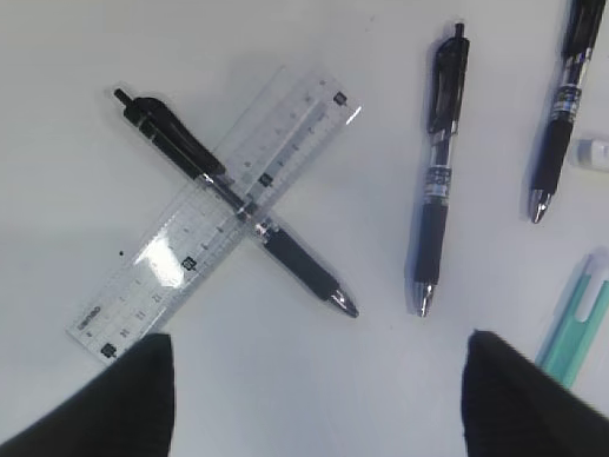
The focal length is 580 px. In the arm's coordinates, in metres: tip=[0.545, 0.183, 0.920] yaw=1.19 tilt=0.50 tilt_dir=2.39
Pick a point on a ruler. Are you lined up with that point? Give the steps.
Ruler: at (299, 111)
Going straight down, the gripper lands at: (252, 321)
Error right in the image ≈ 0.020 m
Error up in the image ≈ 0.096 m
Image right, in the arm's axes = (cos(yaw), sin(yaw)) = (cos(1.19), sin(1.19)) = (0.372, 0.928)
Image up, in the arm's axes = (-sin(yaw), cos(yaw)) = (-0.928, 0.372)
Move = error right × image right + error up × image up = 0.020 × (0.372, 0.928) + 0.096 × (-0.928, 0.372) = (-0.082, 0.054) m
Goal = tip + move = (0.545, 0.183) + (-0.082, 0.054) = (0.463, 0.237) m
Distance to move = √((-0.082)² + 0.054²) = 0.098 m
Lined up (within 0.02 m)? 0.098 ≥ 0.02, so no
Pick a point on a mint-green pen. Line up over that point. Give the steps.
Mint-green pen: at (561, 361)
Going straight down, the gripper lands at: (252, 321)
Error right in the image ≈ 0.150 m
Error up in the image ≈ -0.020 m
Image right, in the arm's axes = (cos(yaw), sin(yaw)) = (cos(1.19), sin(1.19)) = (0.372, 0.928)
Image up, in the arm's axes = (-sin(yaw), cos(yaw)) = (-0.928, 0.372)
Move = error right × image right + error up × image up = 0.150 × (0.372, 0.928) + (-0.020) × (-0.928, 0.372) = (0.074, 0.132) m
Goal = tip + move = (0.545, 0.183) + (0.074, 0.132) = (0.619, 0.315) m
Distance to move = √(0.074² + 0.132²) = 0.151 m
Lined up before the move (within 0.02 m)? 0.151 ≥ 0.02, so no
